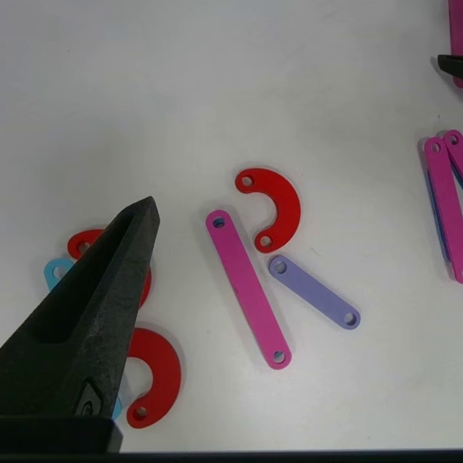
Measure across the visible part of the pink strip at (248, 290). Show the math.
Actual span ~ 13.1 cm
Opposite edges: (213, 211), (282, 368)
Span in the image = sqrt((282 - 213)**2 + (368 - 211)**2) = 171 px
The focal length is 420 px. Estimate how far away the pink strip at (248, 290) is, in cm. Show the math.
Depth = focal length * actual span / span in the image = 420 * 13.1 / 171 = 32.2 cm
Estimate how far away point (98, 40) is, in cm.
32.7
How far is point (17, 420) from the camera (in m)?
0.061
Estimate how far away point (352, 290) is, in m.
0.344
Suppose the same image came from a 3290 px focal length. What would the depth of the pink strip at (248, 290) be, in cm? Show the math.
Depth = focal length * actual span / span in the image = 3290 * 13.1 / 171 = 252.0 cm
